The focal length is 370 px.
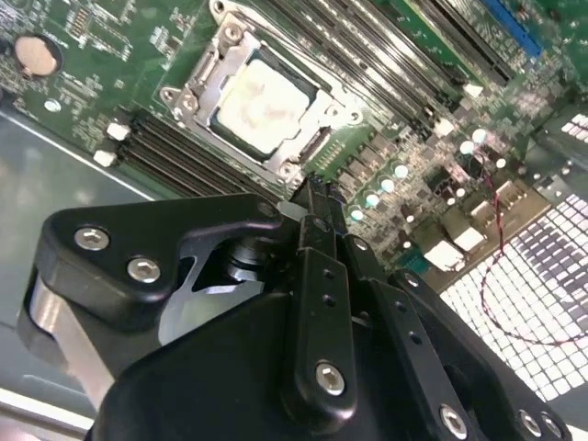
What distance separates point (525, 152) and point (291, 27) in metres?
0.16

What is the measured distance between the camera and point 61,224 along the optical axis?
6.9 cm

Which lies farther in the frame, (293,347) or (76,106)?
(76,106)

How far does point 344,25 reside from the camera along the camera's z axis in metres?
0.19

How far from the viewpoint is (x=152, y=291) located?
0.218 feet

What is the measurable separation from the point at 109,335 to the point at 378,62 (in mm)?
189

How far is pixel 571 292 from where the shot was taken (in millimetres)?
178

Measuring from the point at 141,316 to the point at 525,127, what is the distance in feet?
0.79

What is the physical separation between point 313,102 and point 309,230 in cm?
11.5

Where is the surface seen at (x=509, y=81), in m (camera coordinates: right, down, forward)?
(0.119, -0.075, 0.197)

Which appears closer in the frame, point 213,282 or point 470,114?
point 213,282

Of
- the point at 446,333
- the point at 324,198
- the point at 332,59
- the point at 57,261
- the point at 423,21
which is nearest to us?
the point at 57,261

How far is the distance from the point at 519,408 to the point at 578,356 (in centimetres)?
11.5

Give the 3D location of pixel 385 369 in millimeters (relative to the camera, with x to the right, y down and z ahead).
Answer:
(20, 33, 78)

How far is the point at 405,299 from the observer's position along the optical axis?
3.80 inches

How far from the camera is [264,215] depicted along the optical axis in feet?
0.35

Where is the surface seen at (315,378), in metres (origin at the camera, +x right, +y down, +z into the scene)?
(0.004, 0.027, 0.061)

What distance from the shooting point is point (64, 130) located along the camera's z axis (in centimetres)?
22.1

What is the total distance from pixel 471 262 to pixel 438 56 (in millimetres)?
128

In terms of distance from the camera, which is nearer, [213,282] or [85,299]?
[85,299]

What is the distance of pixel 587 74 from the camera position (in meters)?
0.18

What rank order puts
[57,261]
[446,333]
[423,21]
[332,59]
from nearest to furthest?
[57,261] → [446,333] → [423,21] → [332,59]

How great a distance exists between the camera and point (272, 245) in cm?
11.0
